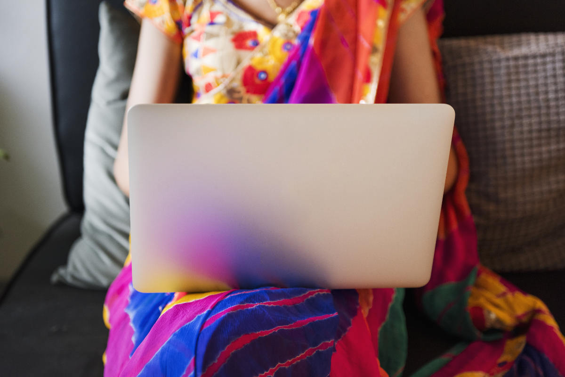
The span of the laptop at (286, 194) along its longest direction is 300 mm.
